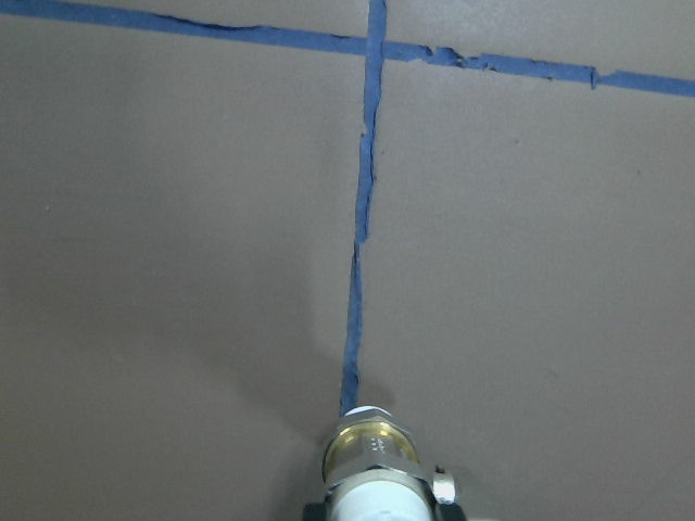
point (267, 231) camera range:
25.8 centimeters.
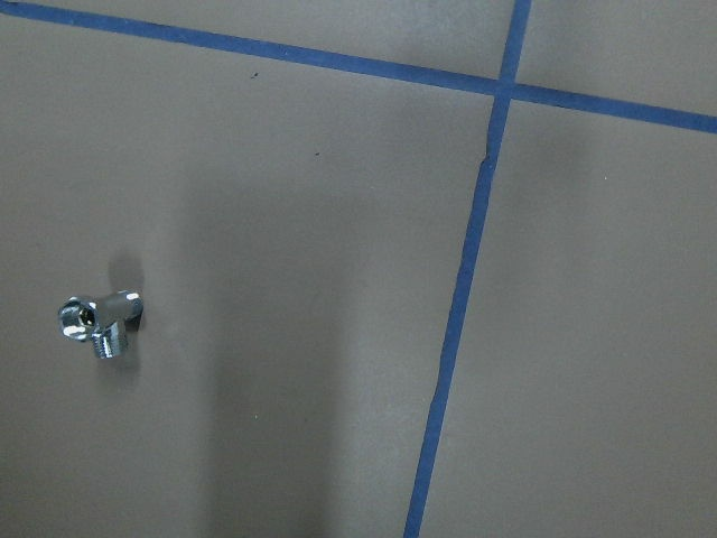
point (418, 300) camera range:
34.0 centimeters.
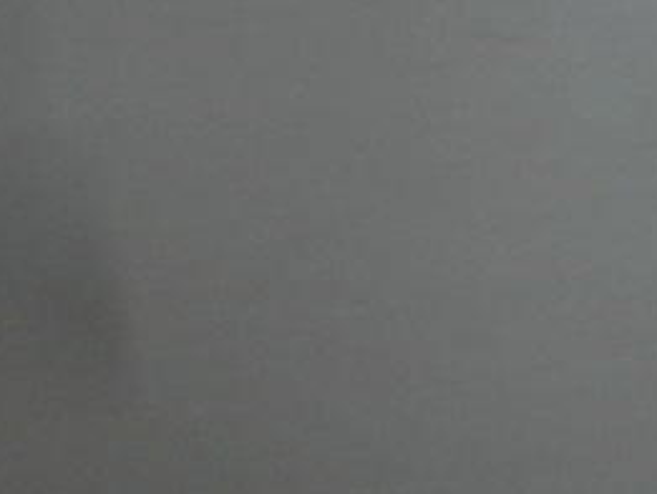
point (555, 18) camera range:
32.9 centimeters.
